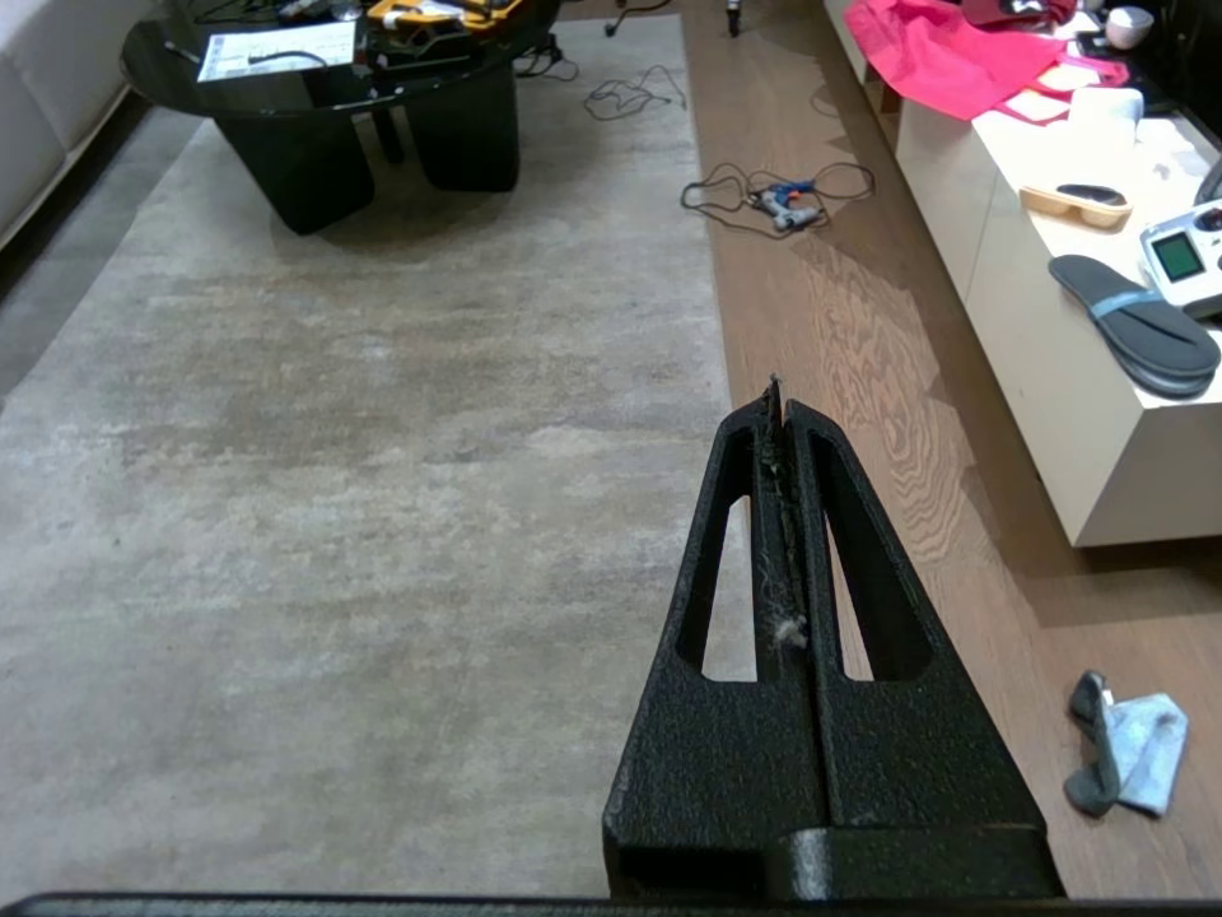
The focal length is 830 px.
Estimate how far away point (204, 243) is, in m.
1.953
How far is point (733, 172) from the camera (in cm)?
209.7
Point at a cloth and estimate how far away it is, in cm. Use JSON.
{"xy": [1133, 727], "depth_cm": 107.4}
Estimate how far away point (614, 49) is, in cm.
258.5
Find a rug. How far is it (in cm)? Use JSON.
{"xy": [284, 583], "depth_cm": 132.4}
